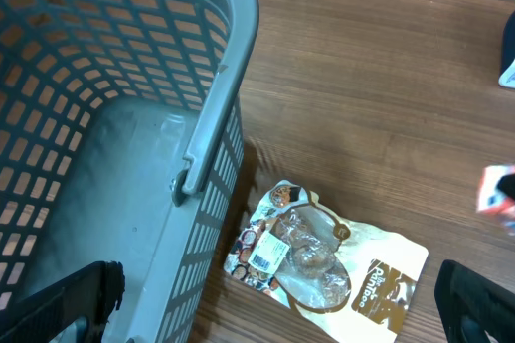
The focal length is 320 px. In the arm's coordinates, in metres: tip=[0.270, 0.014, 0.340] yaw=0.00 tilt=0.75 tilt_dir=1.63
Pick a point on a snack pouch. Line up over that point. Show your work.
Snack pouch: at (333, 266)
Going straight down, the gripper lands at: (289, 265)
Error right in the image ≈ 0.056 m
Error up in the image ≈ -0.001 m
Image right, in the arm's axes = (cos(yaw), sin(yaw)) = (cos(0.00), sin(0.00)) = (1.000, 0.000)
Image up, in the arm's axes = (-sin(yaw), cos(yaw)) = (0.000, 1.000)
Move = error right × image right + error up × image up = 0.056 × (1.000, 0.000) + (-0.001) × (0.000, 1.000) = (0.056, -0.001) m
New position = tip + move = (0.270, 0.014) + (0.056, -0.001) = (0.326, 0.013) m
Distance to move = √(0.056² + (-0.001)²) = 0.056 m
Lined up to begin with (within 0.02 m)? 0.056 ≥ 0.02, so no
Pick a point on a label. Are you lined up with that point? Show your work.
Label: at (269, 252)
Going straight down, the gripper lands at: (289, 265)
Error right in the image ≈ -0.025 m
Error up in the image ≈ 0.017 m
Image right, in the arm's axes = (cos(yaw), sin(yaw)) = (cos(0.00), sin(0.00)) = (1.000, 0.000)
Image up, in the arm's axes = (-sin(yaw), cos(yaw)) = (0.000, 1.000)
Move = error right × image right + error up × image up = -0.025 × (1.000, 0.000) + 0.017 × (0.000, 1.000) = (-0.025, 0.017) m
New position = tip + move = (0.270, 0.014) + (-0.025, 0.017) = (0.245, 0.031) m
Distance to move = √((-0.025)² + 0.017²) = 0.030 m
Lined up (within 0.02 m)? 0.030 ≥ 0.02, so no
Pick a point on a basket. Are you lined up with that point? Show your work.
Basket: at (101, 66)
Going straight down, the gripper lands at: (289, 265)
Error right in the image ≈ -0.236 m
Error up in the image ≈ 0.243 m
Image right, in the arm's axes = (cos(yaw), sin(yaw)) = (cos(0.00), sin(0.00)) = (1.000, 0.000)
Image up, in the arm's axes = (-sin(yaw), cos(yaw)) = (0.000, 1.000)
Move = error right × image right + error up × image up = -0.236 × (1.000, 0.000) + 0.243 × (0.000, 1.000) = (-0.236, 0.243) m
New position = tip + move = (0.270, 0.014) + (-0.236, 0.243) = (0.034, 0.257) m
Distance to move = √((-0.236)² + 0.243²) = 0.339 m
Lined up (within 0.02 m)? 0.339 ≥ 0.02, so no
